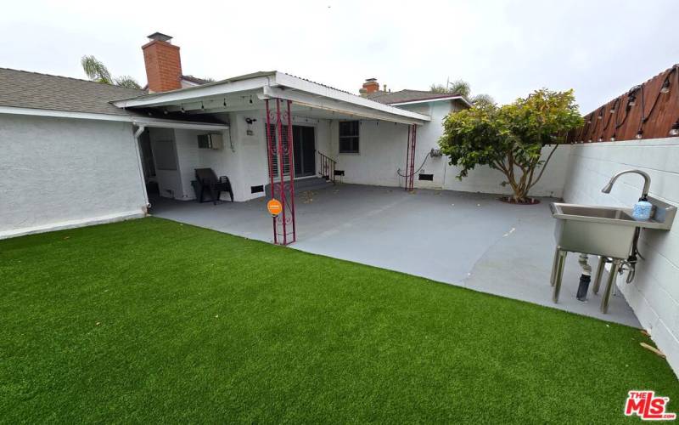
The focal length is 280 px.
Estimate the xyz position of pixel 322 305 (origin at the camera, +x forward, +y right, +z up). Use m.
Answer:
(2.66, -0.17, -0.89)

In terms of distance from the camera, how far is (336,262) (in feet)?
12.1

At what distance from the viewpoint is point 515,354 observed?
198cm

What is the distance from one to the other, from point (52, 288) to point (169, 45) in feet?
25.1

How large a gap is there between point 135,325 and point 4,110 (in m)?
4.91

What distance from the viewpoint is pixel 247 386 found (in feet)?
5.70

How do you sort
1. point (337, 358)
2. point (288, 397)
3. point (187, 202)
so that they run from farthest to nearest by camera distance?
1. point (187, 202)
2. point (337, 358)
3. point (288, 397)

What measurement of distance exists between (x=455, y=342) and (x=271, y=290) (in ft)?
6.02

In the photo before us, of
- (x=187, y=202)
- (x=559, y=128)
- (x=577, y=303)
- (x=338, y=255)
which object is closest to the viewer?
(x=577, y=303)

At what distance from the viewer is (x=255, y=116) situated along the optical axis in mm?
7867

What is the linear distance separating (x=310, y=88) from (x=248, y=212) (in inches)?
137

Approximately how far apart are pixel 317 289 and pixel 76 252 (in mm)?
3834

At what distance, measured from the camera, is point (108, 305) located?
270 centimetres

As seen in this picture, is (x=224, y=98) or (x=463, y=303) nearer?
(x=463, y=303)

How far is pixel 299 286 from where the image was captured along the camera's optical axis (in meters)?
3.04

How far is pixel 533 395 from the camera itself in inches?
65.2

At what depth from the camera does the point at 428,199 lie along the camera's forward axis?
799cm

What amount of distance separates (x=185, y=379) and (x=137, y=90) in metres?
9.13

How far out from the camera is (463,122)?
22.9 feet

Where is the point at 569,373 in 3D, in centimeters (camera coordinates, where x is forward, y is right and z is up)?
(181, 151, -105)

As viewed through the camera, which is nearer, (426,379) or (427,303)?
(426,379)

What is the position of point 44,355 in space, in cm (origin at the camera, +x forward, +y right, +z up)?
(202, -216, -105)

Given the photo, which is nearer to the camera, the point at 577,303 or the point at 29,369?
the point at 29,369
